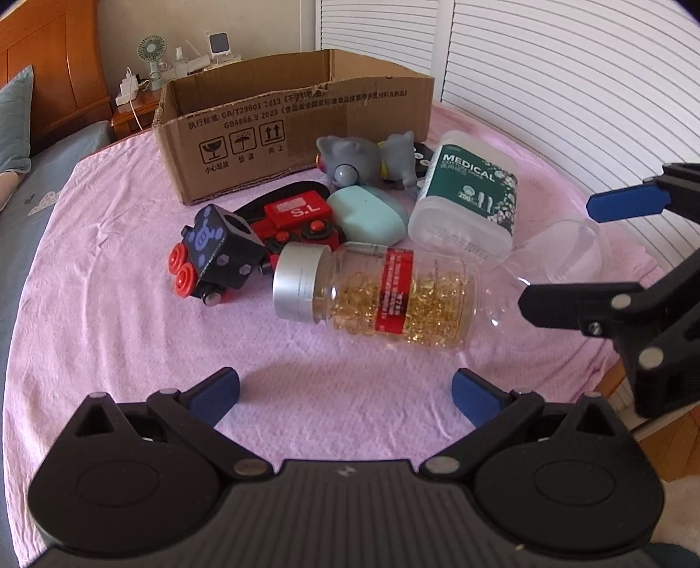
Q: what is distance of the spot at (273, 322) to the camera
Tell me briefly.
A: Estimated at 17.3 cm.
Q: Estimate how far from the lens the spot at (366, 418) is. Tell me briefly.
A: Roughly 14.0 cm from the viewpoint.
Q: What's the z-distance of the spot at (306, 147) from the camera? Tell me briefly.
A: About 25.4 cm.
